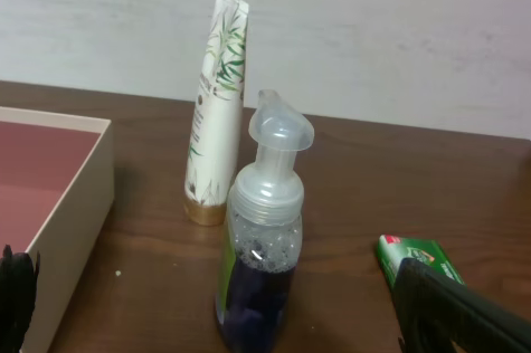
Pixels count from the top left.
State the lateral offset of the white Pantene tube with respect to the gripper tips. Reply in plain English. About 4 mm to the right, I think.
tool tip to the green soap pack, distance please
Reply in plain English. Around 282 mm, I'd say.
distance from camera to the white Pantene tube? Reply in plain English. 292 mm or so.
